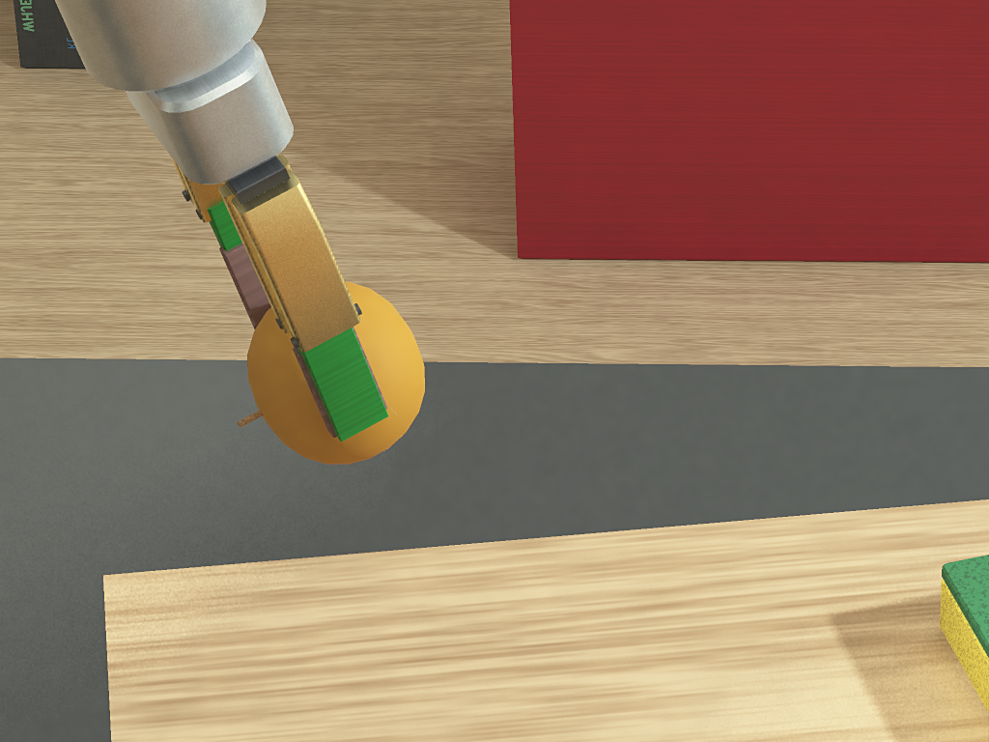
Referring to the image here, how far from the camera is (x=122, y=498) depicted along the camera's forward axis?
193.2 cm

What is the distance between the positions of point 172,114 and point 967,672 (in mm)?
420

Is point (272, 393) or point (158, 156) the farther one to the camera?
point (158, 156)

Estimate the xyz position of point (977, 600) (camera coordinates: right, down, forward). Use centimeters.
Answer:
(19.3, 9.1, 180.8)

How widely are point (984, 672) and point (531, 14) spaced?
1.65 meters

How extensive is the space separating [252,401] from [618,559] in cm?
19.6

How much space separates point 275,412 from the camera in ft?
5.71

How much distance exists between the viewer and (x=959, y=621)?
1.82 metres

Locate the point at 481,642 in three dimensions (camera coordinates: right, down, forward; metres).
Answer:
(-0.005, 0.111, 1.848)

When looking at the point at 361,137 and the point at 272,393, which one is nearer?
the point at 272,393

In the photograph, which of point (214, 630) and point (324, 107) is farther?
point (324, 107)

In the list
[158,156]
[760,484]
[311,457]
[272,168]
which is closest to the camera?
[272,168]

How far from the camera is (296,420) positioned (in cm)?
173.5

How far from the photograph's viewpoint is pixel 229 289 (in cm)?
350.4

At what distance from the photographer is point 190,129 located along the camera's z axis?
162.5 cm

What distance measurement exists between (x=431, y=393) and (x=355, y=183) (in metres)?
1.64

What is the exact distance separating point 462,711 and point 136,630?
145 mm

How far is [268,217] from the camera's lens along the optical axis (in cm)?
164.0

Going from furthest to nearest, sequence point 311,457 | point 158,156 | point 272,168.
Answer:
point 158,156
point 311,457
point 272,168

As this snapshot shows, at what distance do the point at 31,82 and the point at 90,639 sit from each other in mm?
1936

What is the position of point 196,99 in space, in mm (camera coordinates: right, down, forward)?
(-106, -97, 1620)

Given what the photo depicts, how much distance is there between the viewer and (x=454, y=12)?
381.8 centimetres

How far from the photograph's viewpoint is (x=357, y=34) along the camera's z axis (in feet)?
12.45
